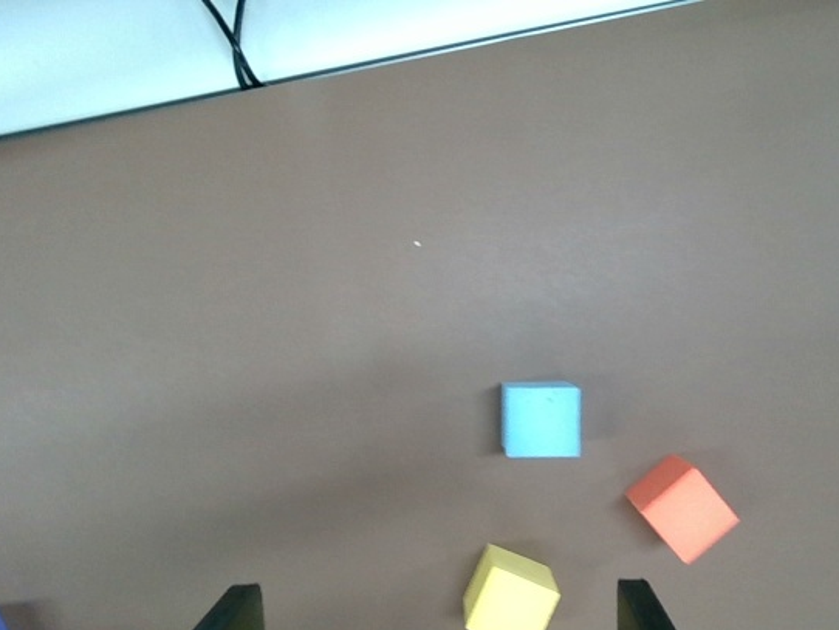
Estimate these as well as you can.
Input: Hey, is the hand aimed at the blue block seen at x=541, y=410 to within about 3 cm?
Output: no
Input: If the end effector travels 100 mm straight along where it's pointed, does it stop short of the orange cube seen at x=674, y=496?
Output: yes
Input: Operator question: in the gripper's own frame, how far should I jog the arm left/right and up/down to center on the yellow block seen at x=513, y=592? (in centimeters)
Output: It's 4.2 cm right and 16.6 cm down.
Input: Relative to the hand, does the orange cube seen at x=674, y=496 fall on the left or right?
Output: That's right.
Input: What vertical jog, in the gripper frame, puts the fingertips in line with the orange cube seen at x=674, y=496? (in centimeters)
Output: You'd move 8.8 cm down.
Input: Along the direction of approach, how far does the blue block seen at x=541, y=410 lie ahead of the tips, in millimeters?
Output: About 340 mm.
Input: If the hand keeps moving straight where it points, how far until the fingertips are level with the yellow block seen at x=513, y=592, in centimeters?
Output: About 33.0 cm.
